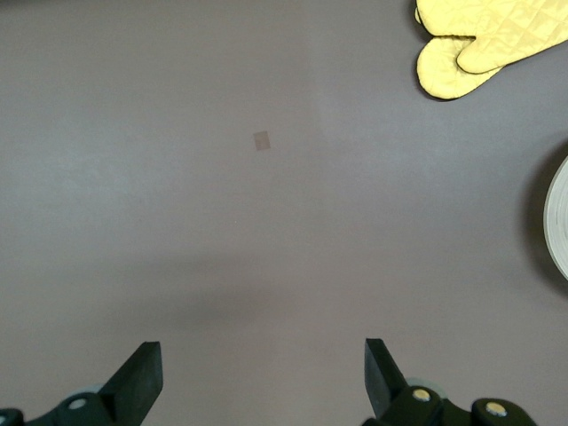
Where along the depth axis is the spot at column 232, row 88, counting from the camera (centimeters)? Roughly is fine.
57 cm
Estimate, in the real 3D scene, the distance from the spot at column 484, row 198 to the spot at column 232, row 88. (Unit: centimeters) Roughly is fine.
45 cm
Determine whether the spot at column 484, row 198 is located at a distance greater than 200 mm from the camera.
yes
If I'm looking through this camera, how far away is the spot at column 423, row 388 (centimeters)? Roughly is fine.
11 cm
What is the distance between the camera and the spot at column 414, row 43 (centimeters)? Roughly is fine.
54 cm
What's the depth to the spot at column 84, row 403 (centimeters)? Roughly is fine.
10 cm
